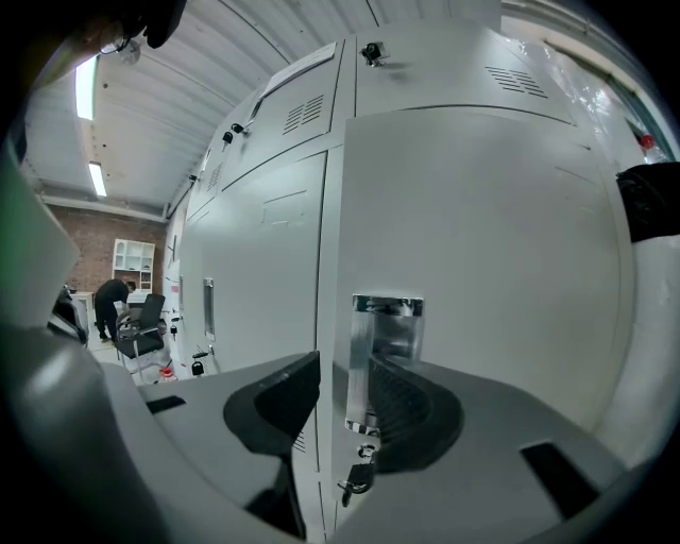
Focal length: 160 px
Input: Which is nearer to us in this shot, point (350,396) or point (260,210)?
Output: Point (350,396)
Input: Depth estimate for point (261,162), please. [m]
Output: 0.213 m
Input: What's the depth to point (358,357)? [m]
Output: 0.123 m
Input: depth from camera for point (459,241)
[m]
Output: 0.101 m
